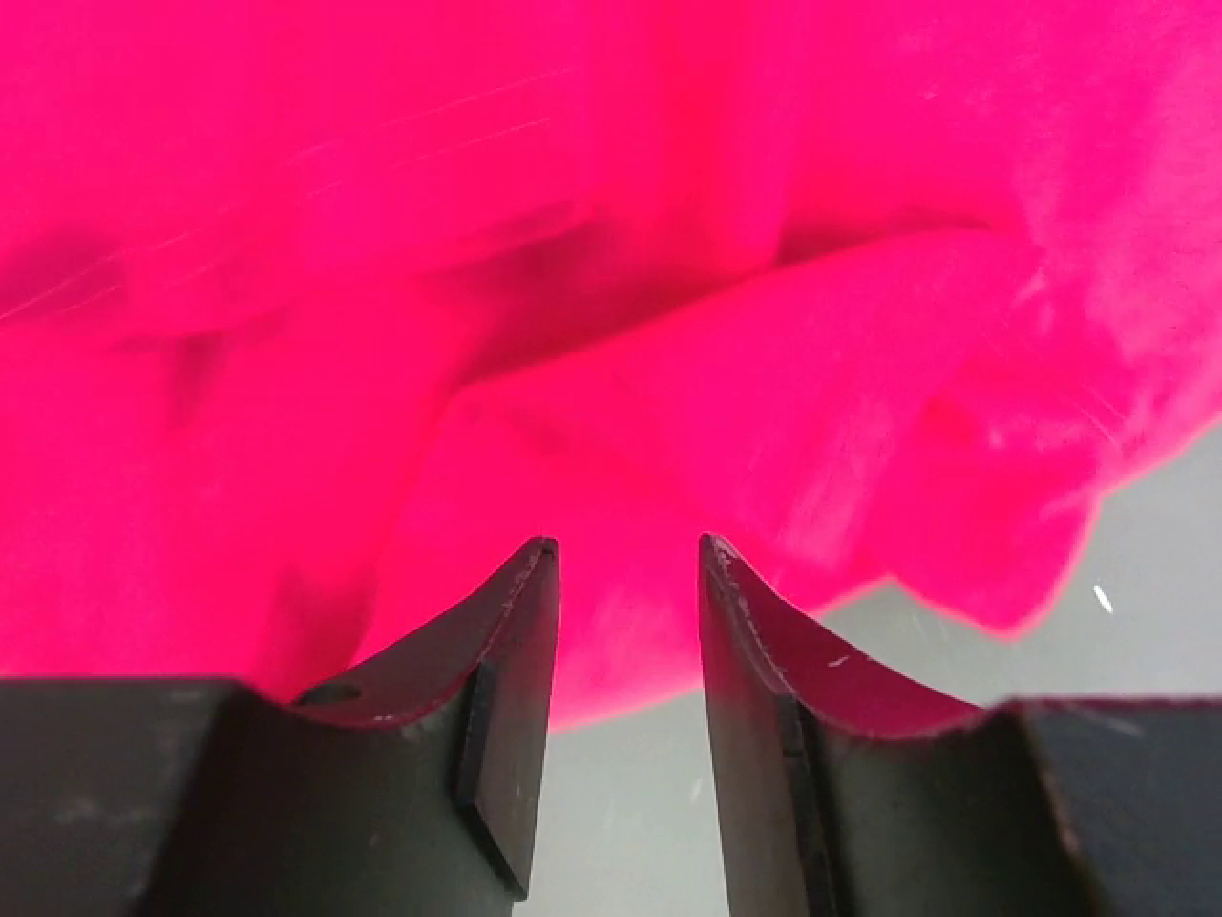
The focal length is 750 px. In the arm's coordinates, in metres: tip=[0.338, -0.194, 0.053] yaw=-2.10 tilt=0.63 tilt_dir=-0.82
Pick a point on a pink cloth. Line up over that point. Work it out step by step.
Pink cloth: at (388, 291)
Going straight down, the gripper lands at: (605, 516)
Offset right in the image ≈ -0.045 m
Offset up in the image ≈ 0.051 m
Image right, in the arm's axes = (cos(yaw), sin(yaw)) = (cos(-2.10), sin(-2.10)) = (-0.505, -0.863)
Image up, in the arm's axes = (-sin(yaw), cos(yaw)) = (0.863, -0.505)
Move = offset right * image right + offset up * image up = -0.045 * (-0.505, -0.863) + 0.051 * (0.863, -0.505) = (0.067, 0.013) m
New position = tip + move = (0.338, -0.194) + (0.067, 0.013) = (0.405, -0.181) m
Distance to move = sqrt(0.067^2 + 0.013^2) = 0.068 m
Already lined up (within 0.02 m)? 0.068 >= 0.02, so no
